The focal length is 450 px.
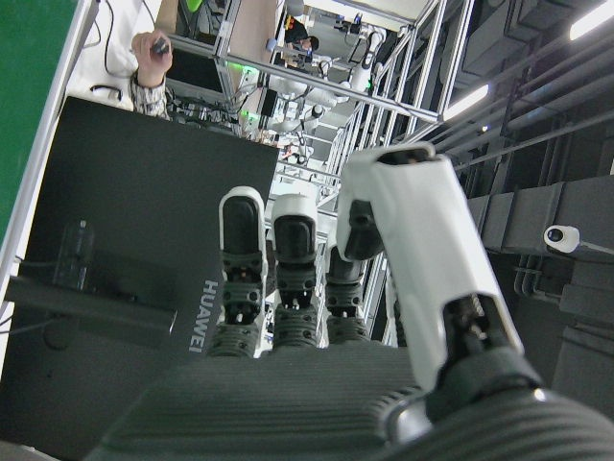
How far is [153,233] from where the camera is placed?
0.622 meters

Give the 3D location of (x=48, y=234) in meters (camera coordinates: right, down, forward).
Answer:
(-0.361, 0.002, 0.618)

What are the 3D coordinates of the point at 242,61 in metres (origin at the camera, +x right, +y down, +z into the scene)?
(-0.324, -0.842, 2.182)

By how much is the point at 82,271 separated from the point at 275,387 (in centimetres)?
60.4

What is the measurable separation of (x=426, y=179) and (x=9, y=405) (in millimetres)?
748

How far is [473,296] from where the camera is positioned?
92 millimetres

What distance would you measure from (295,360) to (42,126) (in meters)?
0.239

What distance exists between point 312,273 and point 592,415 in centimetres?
13.3

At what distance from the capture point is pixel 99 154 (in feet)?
2.027

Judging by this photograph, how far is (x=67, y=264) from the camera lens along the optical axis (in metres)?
0.623

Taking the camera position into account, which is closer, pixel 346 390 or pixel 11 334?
pixel 346 390

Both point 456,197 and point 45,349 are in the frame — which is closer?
point 456,197

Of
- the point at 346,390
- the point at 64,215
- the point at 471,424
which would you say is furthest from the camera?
the point at 64,215

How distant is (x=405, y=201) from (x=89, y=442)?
70.4 centimetres

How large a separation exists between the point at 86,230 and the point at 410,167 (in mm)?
609

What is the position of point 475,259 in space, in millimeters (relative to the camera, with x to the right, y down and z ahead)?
(36, 6, 97)

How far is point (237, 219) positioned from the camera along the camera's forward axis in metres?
0.184

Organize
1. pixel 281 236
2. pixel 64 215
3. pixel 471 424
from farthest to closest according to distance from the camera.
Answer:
pixel 64 215
pixel 281 236
pixel 471 424

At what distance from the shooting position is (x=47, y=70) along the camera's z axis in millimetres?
264

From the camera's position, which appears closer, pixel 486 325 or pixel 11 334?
pixel 486 325

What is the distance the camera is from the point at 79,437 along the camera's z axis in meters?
0.641

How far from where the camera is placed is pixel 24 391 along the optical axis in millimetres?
634

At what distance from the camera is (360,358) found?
120 mm
